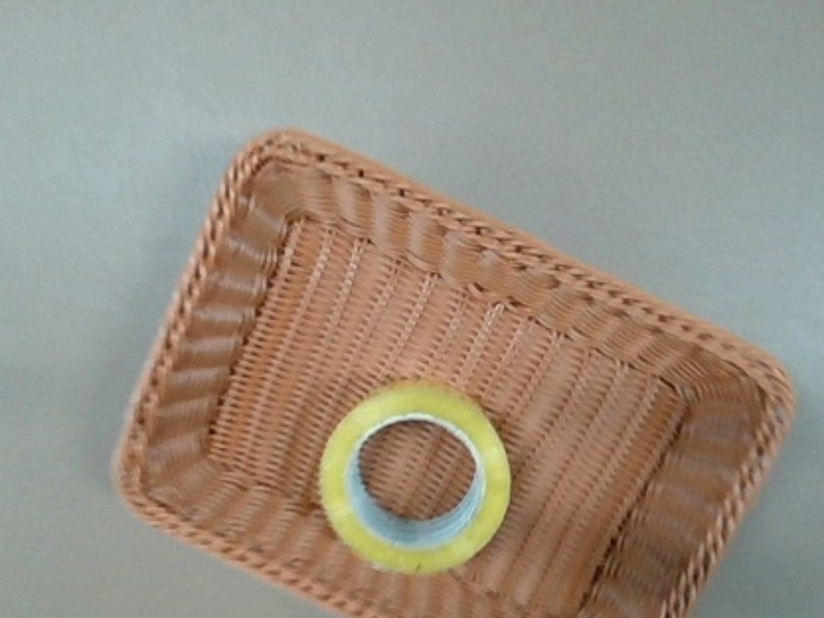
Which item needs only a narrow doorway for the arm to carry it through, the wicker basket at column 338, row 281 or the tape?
The tape

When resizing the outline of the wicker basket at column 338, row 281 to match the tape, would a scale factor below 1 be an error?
No

